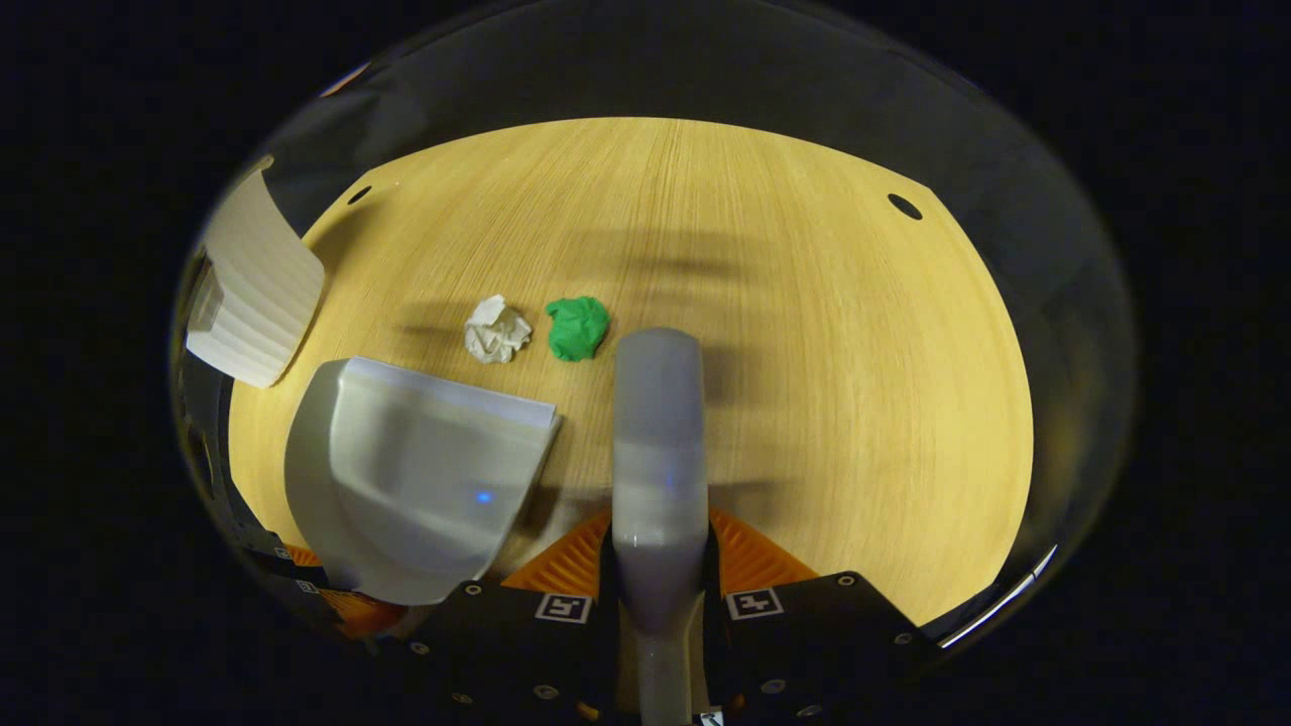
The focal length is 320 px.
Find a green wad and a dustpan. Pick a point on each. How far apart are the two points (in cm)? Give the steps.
Green wad: at (578, 327), depth ≈ 16.8 cm
Dustpan: at (414, 474), depth ≈ 15.4 cm
Difference in the image plane ≈ 14.7 cm
Depth difference = 16.8 − 15.4 = 1.4 cm
Total distance = √(difference in the image plane² + depth difference²) = √(14.7² + 1.4²) = 14.8 cm
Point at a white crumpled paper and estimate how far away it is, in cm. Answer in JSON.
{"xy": [496, 330], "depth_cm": 16.7}
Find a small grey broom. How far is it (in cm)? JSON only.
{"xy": [658, 424], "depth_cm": 11.4}
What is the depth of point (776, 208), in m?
0.238
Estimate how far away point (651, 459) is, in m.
0.110
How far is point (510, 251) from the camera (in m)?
0.216
